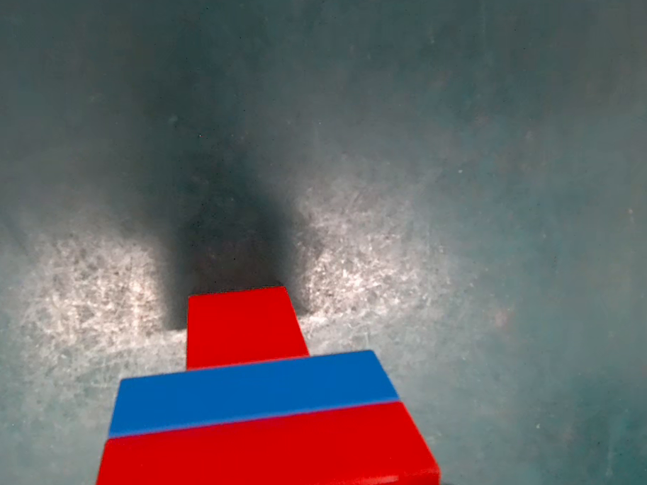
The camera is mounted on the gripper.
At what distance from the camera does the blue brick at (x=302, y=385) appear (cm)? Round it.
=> 10
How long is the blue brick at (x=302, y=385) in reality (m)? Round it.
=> 0.06
